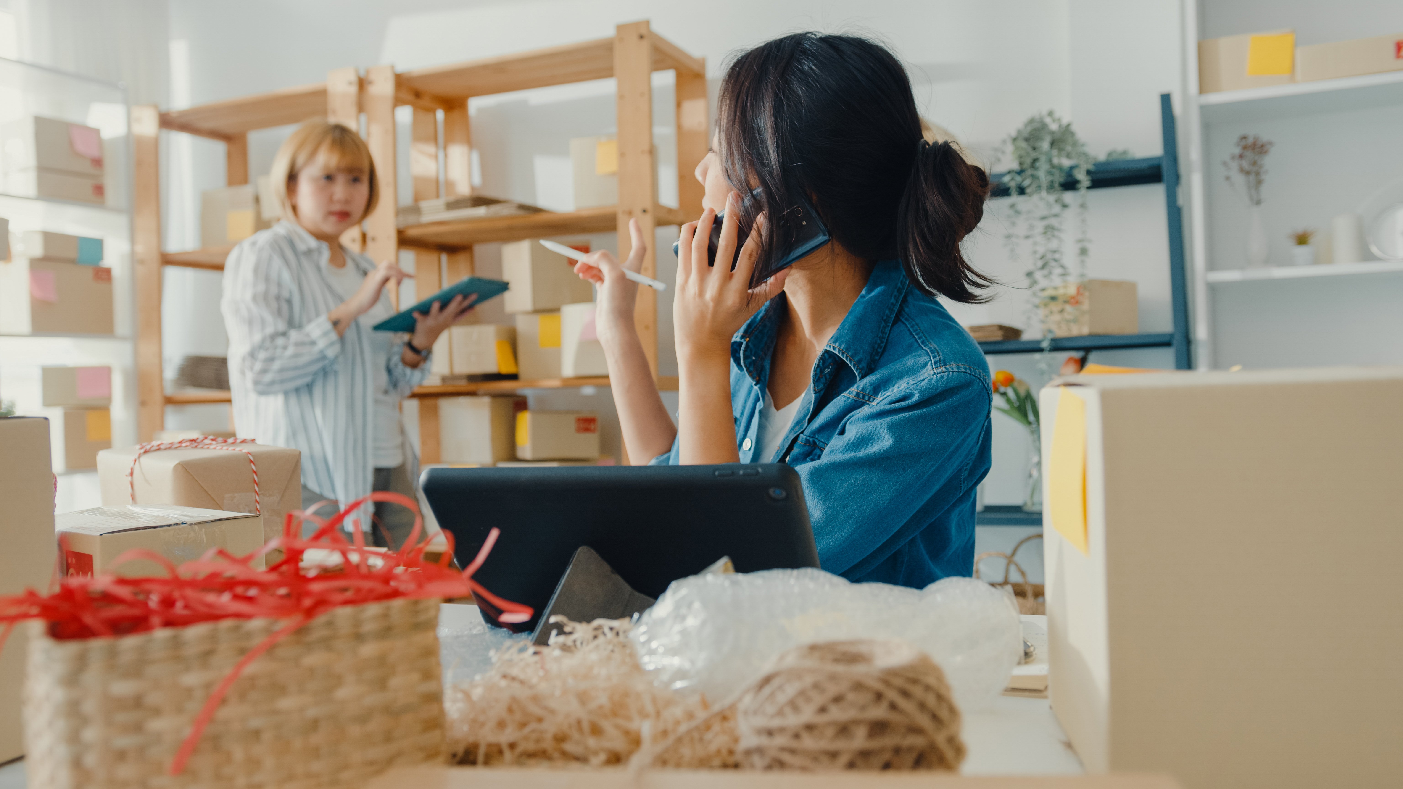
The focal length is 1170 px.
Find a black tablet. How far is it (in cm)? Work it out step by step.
Position in the image: (619, 522)
Edge pixels: (439, 525), (807, 520)
Apparent span = sqrt((807 - 439)^2 + (525 - 520)^2) = 368 px
Real span: about 23.6 cm
Depth = focal length * real span / apparent span = 1170 * 23.6 / 368 = 75.0 cm
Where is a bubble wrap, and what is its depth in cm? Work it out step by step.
Position in the image: (824, 611)
Edge pixels: (636, 628), (1020, 628)
Apparent span = 1020 - 636 = 384 px
Real span: about 19.4 cm
Depth = focal length * real span / apparent span = 1170 * 19.4 / 384 = 59.1 cm
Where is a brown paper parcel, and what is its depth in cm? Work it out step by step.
Position in the image: (207, 480)
Edge pixels: (98, 473), (300, 486)
Apparent span = sqrt((300 - 98)^2 + (486 - 473)^2) = 202 px
Real span: about 17.9 cm
Depth = focal length * real span / apparent span = 1170 * 17.9 / 202 = 103.7 cm
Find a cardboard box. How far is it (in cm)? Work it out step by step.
Position in the image: (152, 534)
Edge pixels: (59, 542), (261, 531)
Apparent span = sqrt((261 - 59)^2 + (542 - 531)^2) = 202 px
Real span: about 14.0 cm
Depth = focal length * real span / apparent span = 1170 * 14.0 / 202 = 81.1 cm
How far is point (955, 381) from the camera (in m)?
1.006
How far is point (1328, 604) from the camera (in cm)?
55.1
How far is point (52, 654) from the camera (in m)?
0.477
